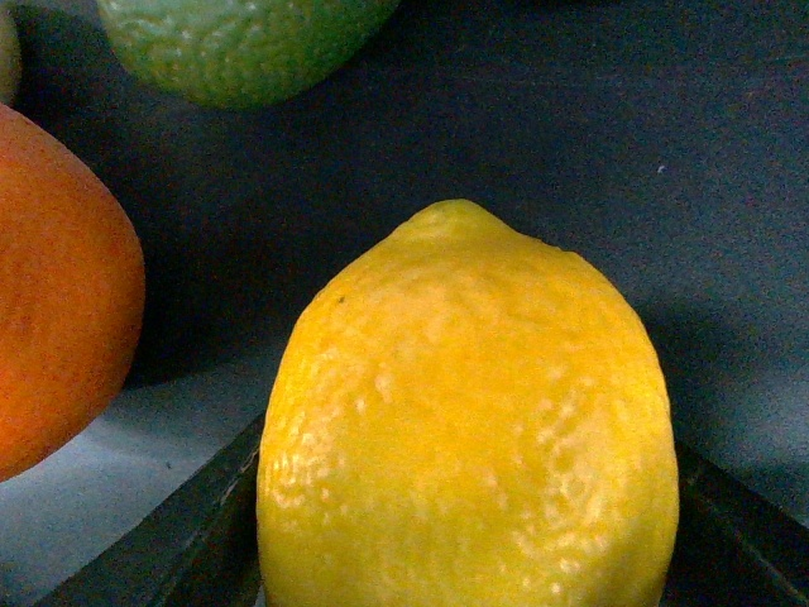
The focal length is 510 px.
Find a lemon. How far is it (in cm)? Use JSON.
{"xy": [469, 430], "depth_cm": 6.1}
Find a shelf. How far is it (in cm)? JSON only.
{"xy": [709, 190], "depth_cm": 10.5}
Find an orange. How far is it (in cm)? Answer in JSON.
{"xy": [51, 292], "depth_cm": 9.7}
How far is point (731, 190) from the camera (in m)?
0.104
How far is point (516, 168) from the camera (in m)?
0.117
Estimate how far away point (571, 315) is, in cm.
6.5
